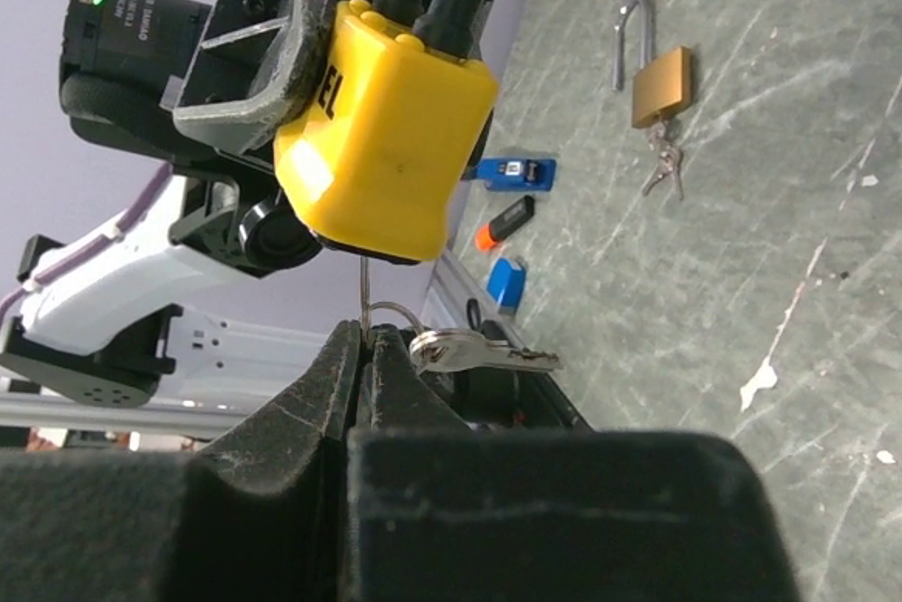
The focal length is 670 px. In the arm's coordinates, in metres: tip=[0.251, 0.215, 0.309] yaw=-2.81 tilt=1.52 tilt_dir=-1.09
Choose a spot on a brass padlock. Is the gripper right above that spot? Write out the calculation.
Brass padlock: pixel (661, 85)
Spot straight below the gripper: right of the image
Error right in the image ≈ -0.152 m
Error up in the image ≈ 0.311 m
Image right, in the arm's axes = (cos(yaw), sin(yaw)) = (cos(-2.81), sin(-2.81)) = (-0.946, -0.326)
Image up, in the arm's axes = (-sin(yaw), cos(yaw)) = (0.326, -0.946)
Move = error right × image right + error up × image up = -0.152 × (-0.946, -0.326) + 0.311 × (0.326, -0.946) = (0.245, -0.245) m
Goal = tip + move = (0.251, 0.215) + (0.245, -0.245) = (0.496, -0.030) m
Distance to move = √(0.245² + (-0.245)²) = 0.346 m
Lined up (within 0.02 m)? 0.346 ≥ 0.02, so no
